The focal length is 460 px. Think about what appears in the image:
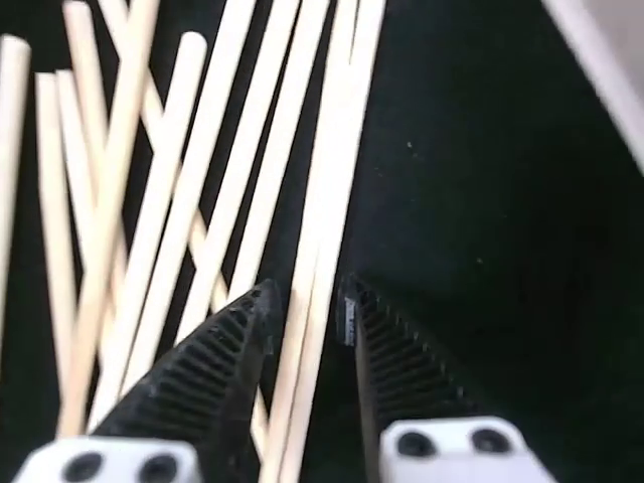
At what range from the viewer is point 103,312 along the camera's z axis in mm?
128

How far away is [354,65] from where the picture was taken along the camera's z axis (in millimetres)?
118

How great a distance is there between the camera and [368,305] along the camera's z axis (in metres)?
0.116

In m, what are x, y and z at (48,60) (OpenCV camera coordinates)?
(-0.066, -0.043, 0.112)

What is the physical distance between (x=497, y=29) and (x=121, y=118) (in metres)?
0.098

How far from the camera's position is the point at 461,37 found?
11.8 centimetres

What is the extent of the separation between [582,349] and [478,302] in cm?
4.0

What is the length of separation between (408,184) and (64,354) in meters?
0.108

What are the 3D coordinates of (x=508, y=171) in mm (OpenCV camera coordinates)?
(54, -17, 128)

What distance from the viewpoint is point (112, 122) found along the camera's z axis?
11.5 centimetres

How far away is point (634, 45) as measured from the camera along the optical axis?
121 millimetres

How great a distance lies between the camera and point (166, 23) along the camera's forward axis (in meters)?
0.112

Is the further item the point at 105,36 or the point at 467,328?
the point at 467,328

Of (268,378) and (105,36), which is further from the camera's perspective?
(268,378)

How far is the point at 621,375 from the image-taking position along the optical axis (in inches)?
5.87

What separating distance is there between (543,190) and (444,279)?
0.037 m

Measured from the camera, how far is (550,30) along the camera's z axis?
0.390ft

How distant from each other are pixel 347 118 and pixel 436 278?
0.174 feet

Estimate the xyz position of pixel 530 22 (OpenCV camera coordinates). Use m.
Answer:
(0.055, -0.055, 0.118)

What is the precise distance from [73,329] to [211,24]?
0.091 m
